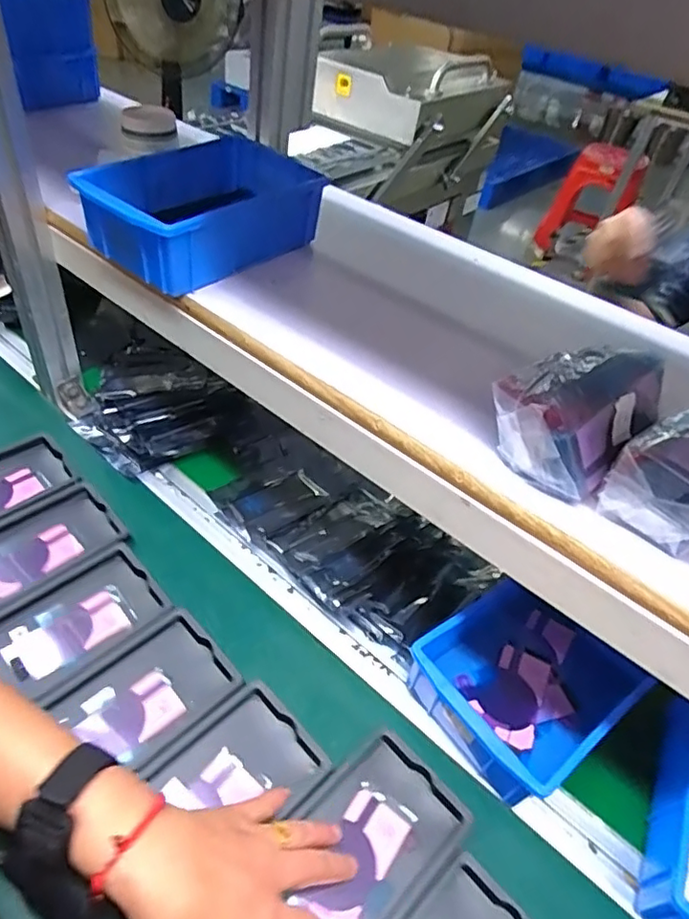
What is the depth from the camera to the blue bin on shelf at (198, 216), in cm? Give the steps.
Edges: (89, 239), (328, 183)
True span parallel to the image plane ~ 22.8 cm
Span in pixels = sqrt((328 - 89)**2 + (239 - 183)**2) = 245 px
Focal length ~ 580 px
Depth = focal length * true span / span in pixels = 580 * 22.8 / 245 = 54.0 cm
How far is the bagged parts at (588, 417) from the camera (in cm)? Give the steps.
Edges: (495, 415), (658, 415)
True span parallel to the image plane ~ 10.4 cm
Span in pixels = 658 - 495 = 163 px
Depth = focal length * true span / span in pixels = 580 * 10.4 / 163 = 37.0 cm
